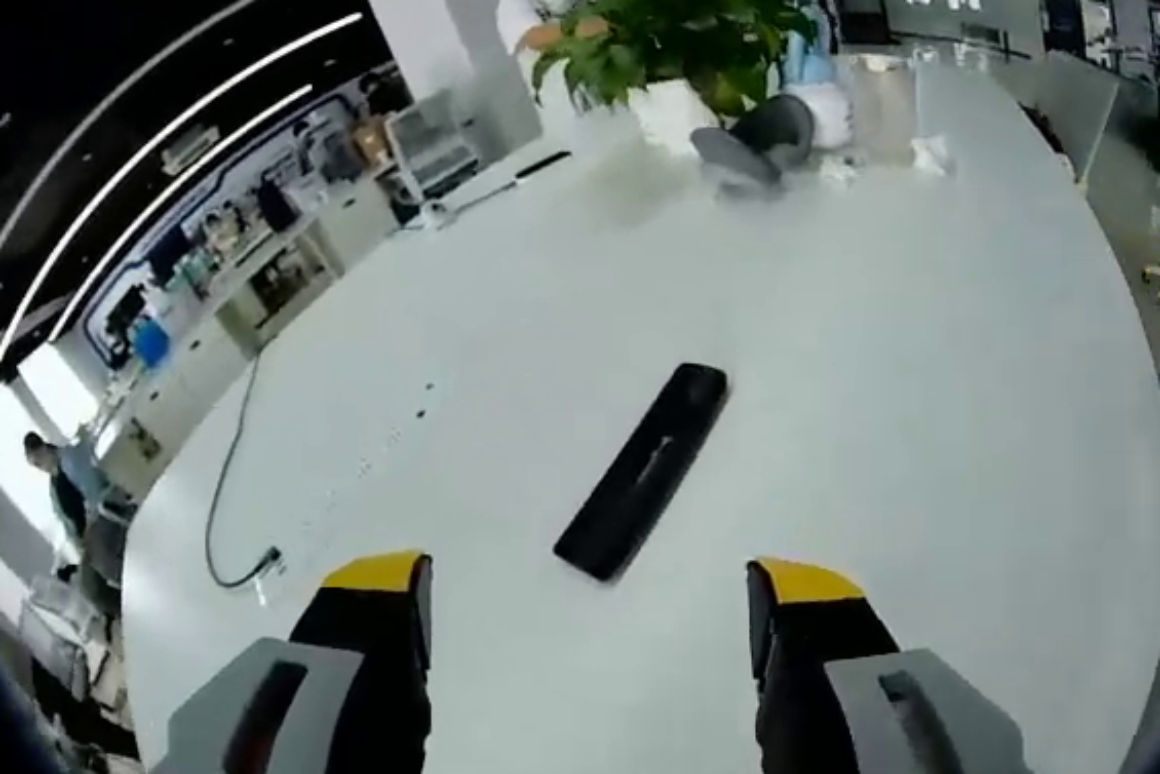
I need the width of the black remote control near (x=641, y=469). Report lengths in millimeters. Maybe 41 mm.
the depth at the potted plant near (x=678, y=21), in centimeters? Roughly 40.4 cm from the viewpoint.
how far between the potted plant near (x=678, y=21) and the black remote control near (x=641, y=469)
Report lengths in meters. Straight line: 0.488 m.
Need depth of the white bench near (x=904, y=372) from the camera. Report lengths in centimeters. Estimated at 23.1 cm.
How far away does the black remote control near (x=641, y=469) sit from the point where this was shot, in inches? Depth: 9.6 in.
